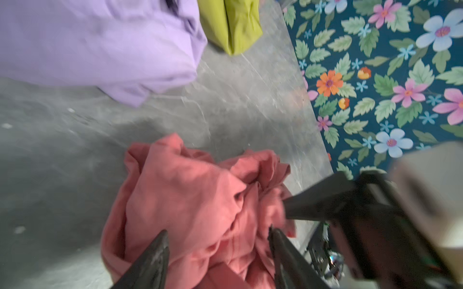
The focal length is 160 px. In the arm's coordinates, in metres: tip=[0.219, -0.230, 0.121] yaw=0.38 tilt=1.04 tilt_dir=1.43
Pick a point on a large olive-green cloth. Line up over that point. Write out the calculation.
Large olive-green cloth: at (230, 24)
Where the gripper would land: (198, 235)
Gap right in the picture ≈ 0.049 m
Gap up in the picture ≈ 0.270 m
Picture right, in the arm's axes = (cos(yaw), sin(yaw)) = (cos(0.38), sin(0.38)) = (0.929, 0.371)
Picture up, in the arm's axes = (-sin(yaw), cos(yaw)) = (-0.371, 0.929)
Move = gap right · picture right + gap up · picture up = 0.049 · (0.929, 0.371) + 0.270 · (-0.371, 0.929) = (-0.055, 0.269) m
Goal = tip + move = (0.219, -0.230) + (-0.055, 0.269) = (0.164, 0.039) m
Length of the move = √((-0.055)² + 0.269²) = 0.275 m
Lined up already (within 0.02 m)? 0.275 ≥ 0.02, so no
